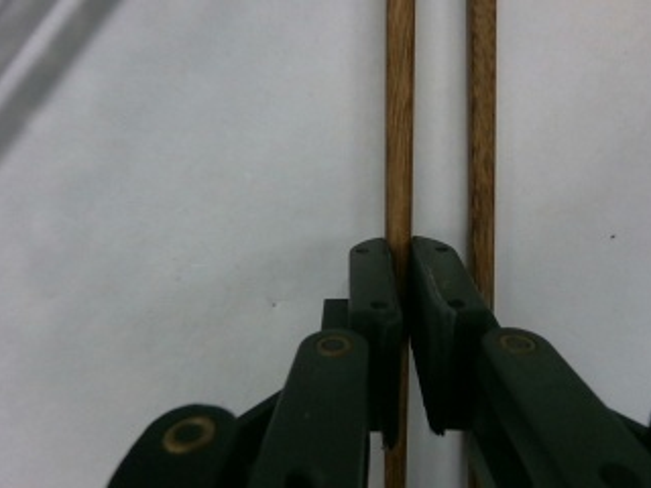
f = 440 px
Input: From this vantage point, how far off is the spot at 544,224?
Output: ~0.110 meters
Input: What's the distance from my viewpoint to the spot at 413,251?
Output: ~0.092 meters
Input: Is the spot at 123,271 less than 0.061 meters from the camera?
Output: Nope
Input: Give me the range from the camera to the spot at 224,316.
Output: ~0.116 meters
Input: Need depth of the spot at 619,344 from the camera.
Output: ~0.111 meters
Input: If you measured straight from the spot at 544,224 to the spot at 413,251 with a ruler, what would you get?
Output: ~0.042 meters
